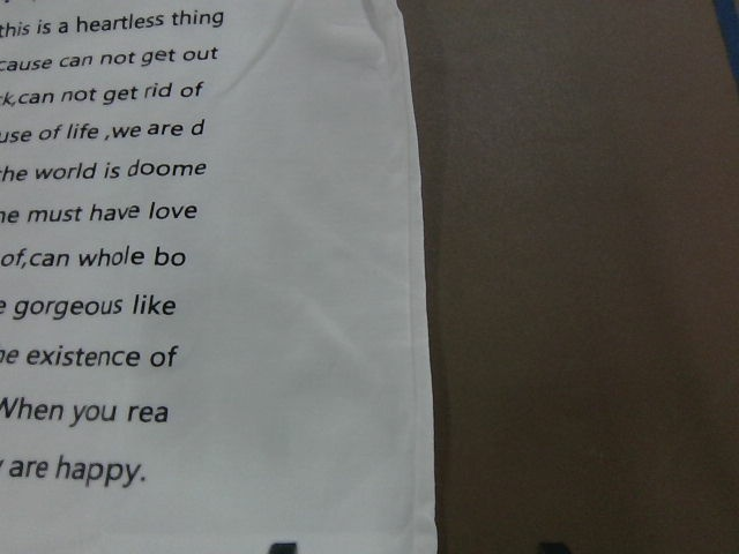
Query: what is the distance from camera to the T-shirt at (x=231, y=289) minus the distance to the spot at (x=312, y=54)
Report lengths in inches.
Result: -1.4
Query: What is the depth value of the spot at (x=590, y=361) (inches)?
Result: 8.2
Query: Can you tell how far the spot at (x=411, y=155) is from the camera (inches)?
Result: 9.5
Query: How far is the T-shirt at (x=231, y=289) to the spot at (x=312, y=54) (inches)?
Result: 4.9
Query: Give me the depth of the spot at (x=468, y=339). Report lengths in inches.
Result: 8.5
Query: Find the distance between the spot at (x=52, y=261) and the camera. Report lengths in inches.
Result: 9.5
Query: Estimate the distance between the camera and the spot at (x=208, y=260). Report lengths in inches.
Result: 9.3
